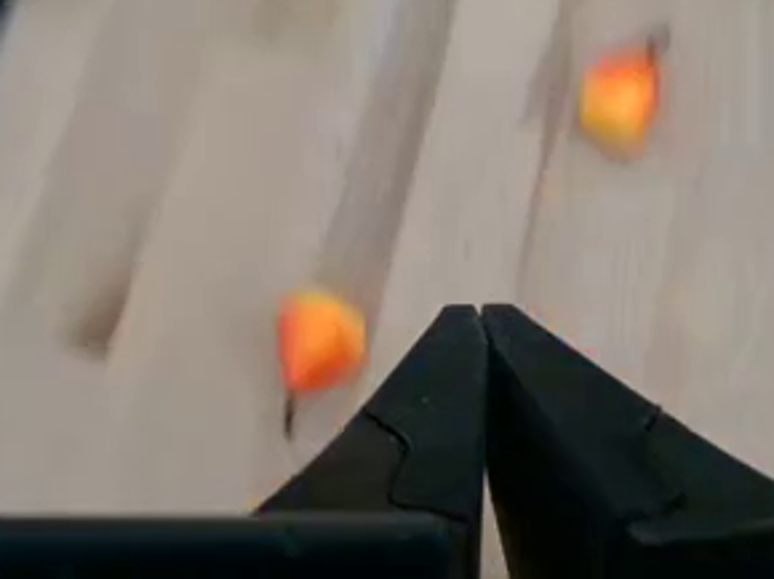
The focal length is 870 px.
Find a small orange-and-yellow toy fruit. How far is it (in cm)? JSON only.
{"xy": [324, 345], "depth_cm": 28.6}
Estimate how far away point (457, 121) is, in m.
0.33
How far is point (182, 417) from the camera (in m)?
0.31
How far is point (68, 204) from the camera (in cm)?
33.6
